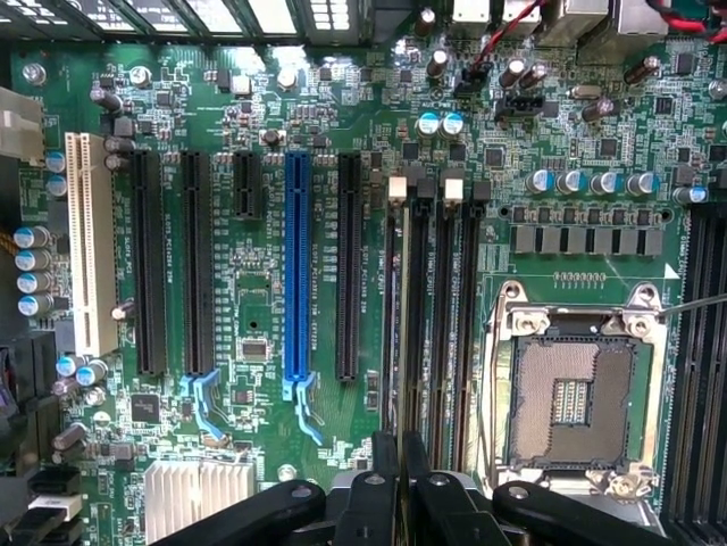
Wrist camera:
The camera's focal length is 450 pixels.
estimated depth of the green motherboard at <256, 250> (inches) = 7.3
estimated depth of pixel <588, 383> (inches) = 7.4
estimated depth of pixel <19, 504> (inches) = 7.5
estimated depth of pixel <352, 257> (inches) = 7.2
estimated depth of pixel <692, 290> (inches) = 7.3
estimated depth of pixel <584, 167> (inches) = 7.1
